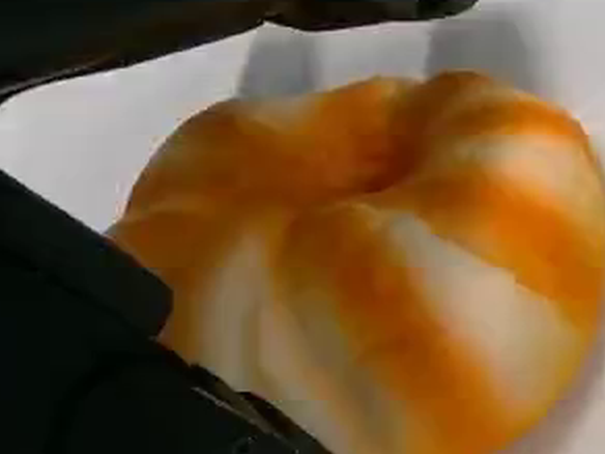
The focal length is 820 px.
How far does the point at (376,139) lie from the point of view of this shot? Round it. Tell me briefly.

The distance from the camera to the point at (376,139) is 6 inches.

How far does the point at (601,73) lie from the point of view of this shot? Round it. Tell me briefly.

The distance from the camera to the point at (601,73) is 7 inches.

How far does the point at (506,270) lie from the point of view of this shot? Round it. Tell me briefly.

The distance from the camera to the point at (506,270) is 5 inches.

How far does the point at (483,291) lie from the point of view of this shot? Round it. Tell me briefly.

The distance from the camera to the point at (483,291) is 5 inches.

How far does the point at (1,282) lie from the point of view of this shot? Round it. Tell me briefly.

The distance from the camera to the point at (1,282) is 3 inches.

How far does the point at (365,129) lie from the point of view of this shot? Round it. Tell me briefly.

The distance from the camera to the point at (365,129) is 6 inches.

